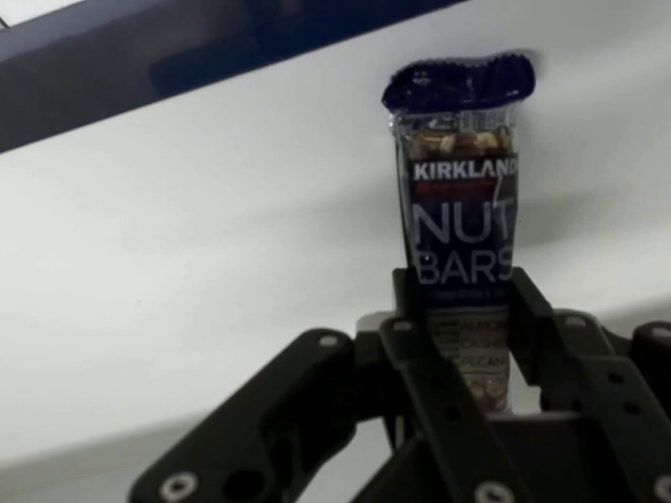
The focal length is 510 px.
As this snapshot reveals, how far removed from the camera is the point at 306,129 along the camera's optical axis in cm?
15.5

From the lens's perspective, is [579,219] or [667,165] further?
[579,219]

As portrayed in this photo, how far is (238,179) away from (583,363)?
0.117 metres

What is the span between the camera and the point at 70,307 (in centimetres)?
22.3

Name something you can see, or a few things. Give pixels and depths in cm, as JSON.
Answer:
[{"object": "nut bar", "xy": [463, 224], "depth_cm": 14.2}]

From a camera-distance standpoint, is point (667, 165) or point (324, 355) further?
point (667, 165)

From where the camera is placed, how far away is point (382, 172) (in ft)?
0.574

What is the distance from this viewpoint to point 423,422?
8.5 cm

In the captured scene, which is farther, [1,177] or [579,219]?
[579,219]

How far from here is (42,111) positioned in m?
0.151

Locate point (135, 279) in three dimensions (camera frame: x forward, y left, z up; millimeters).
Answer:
(212, 80, -11)

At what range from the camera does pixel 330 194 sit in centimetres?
18.2

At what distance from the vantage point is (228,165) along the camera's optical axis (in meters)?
0.165

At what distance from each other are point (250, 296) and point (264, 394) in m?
0.134

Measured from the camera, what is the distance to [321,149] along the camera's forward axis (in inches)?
6.42

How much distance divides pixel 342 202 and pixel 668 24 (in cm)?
11.3

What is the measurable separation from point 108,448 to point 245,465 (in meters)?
0.364

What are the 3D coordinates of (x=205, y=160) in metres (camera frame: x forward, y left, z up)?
(0.161, 0.040, 0.028)
